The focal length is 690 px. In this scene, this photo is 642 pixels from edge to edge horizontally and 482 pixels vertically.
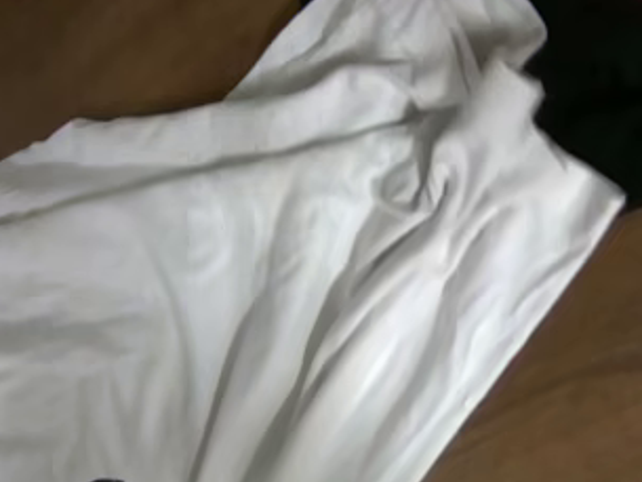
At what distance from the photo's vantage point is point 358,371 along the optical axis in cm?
40.4

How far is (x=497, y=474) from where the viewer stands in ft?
1.24

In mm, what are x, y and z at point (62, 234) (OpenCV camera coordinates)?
(-161, -3, 473)

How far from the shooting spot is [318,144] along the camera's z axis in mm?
390

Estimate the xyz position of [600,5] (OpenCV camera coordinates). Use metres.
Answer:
(0.136, -0.116, 0.318)

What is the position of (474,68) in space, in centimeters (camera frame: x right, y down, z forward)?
(8.1, -9.1, 35.5)

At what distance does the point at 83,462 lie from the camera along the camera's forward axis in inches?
19.68

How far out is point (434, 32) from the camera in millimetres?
358

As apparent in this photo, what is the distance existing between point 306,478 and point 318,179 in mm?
184

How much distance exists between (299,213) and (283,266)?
0.03 meters

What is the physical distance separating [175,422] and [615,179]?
31.3 centimetres

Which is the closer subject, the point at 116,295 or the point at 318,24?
the point at 318,24

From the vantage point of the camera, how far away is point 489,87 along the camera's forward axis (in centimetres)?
34.9

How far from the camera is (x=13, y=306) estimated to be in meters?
0.50

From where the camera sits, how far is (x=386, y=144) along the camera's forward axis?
1.230 ft

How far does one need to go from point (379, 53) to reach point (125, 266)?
0.680 ft

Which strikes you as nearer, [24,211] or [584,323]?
[584,323]

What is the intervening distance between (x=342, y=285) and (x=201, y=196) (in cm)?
9.9

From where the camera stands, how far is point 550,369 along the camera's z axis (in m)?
0.36

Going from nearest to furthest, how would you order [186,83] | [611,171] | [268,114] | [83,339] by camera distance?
[611,171] < [268,114] < [186,83] < [83,339]

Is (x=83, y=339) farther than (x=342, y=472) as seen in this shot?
Yes

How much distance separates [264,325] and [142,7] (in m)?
0.20

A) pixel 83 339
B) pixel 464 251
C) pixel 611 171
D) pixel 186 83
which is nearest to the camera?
pixel 611 171
